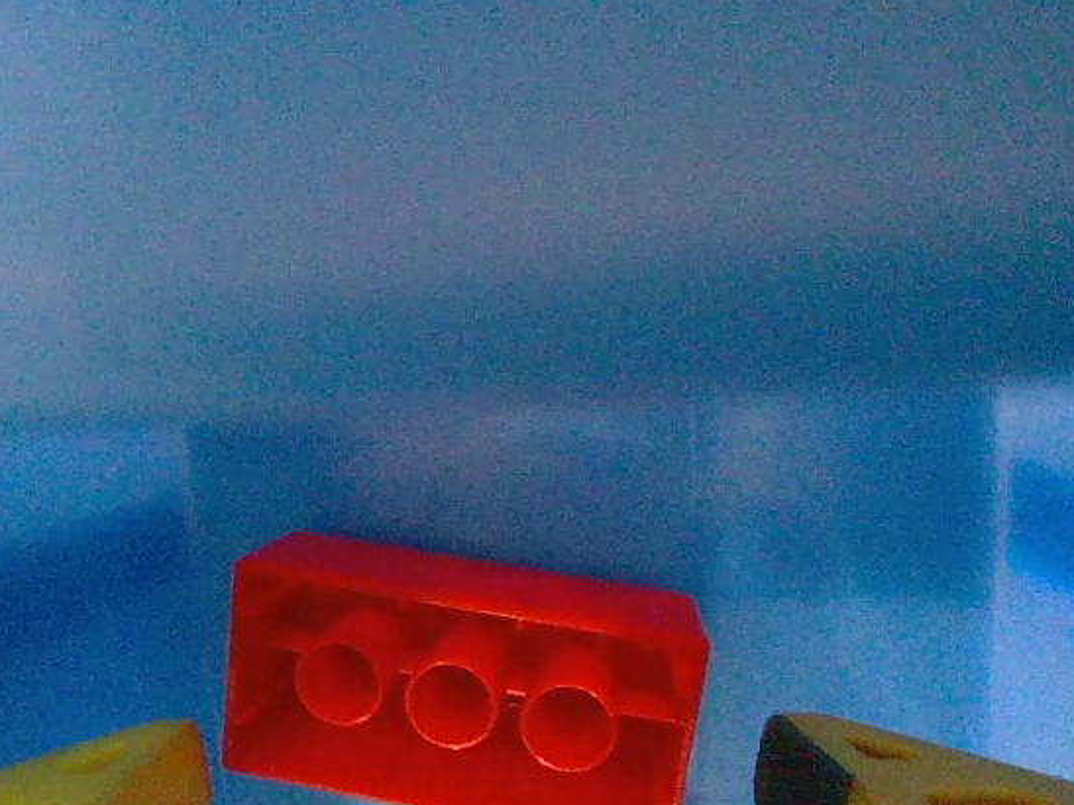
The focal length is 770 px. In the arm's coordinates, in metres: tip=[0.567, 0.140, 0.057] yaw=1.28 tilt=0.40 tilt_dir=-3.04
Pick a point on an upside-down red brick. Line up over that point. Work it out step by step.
Upside-down red brick: pixel (466, 692)
Spot straight below the gripper: (497, 719)
Offset right in the picture ≈ -0.006 m
Offset up in the picture ≈ 0.001 m
Picture right, in the arm's axes = (cos(yaw), sin(yaw)) = (cos(1.28), sin(1.28)) = (0.287, 0.958)
Picture up, in the arm's axes = (-sin(yaw), cos(yaw)) = (-0.958, 0.287)
Move = offset right × picture right + offset up × picture up = -0.006 × (0.287, 0.958) + 0.001 × (-0.958, 0.287) = (-0.003, -0.005) m
Goal = tip + move = (0.567, 0.140) + (-0.003, -0.005) = (0.564, 0.135) m
Length of the move = √((-0.003)² + (-0.005)²) = 0.006 m
Already lined up (within 0.02 m)? 0.006 < 0.02, so yes
